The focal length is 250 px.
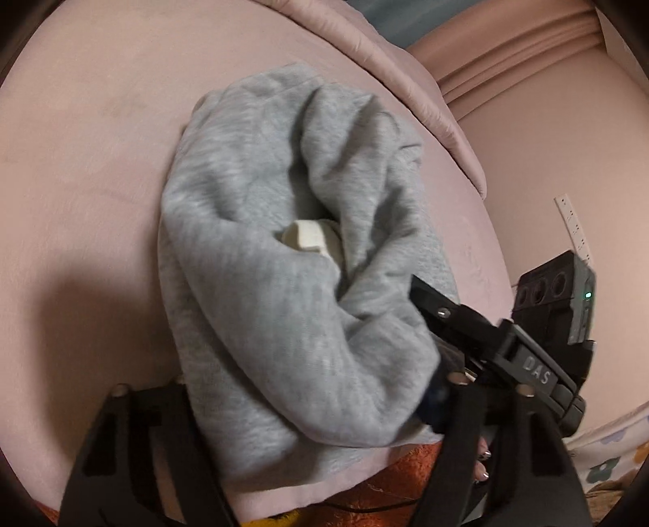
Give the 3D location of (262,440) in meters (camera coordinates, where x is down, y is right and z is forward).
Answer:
(0.055, -0.020, 0.062)

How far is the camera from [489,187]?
1214 millimetres

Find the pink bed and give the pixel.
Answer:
(81, 182)

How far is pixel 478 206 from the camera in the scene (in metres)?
0.731

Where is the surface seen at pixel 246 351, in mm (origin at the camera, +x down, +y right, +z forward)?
(25, -24, 68)

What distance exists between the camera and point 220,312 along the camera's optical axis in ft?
0.234

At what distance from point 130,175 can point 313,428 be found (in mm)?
137

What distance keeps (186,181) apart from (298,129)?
0.078 m

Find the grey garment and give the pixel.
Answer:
(283, 259)

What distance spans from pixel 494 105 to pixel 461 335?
1.884 m

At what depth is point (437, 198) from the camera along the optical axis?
0.404m

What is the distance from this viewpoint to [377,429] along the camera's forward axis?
0.064 meters

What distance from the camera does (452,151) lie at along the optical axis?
707 mm

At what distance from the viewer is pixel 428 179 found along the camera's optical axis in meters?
0.410

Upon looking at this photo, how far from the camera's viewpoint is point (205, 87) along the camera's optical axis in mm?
141

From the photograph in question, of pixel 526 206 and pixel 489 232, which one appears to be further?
pixel 526 206

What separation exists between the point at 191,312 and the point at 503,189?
159.5 cm

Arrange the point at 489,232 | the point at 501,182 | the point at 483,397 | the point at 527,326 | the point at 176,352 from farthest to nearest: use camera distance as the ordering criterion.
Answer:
the point at 501,182 → the point at 489,232 → the point at 527,326 → the point at 176,352 → the point at 483,397

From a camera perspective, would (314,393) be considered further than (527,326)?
No
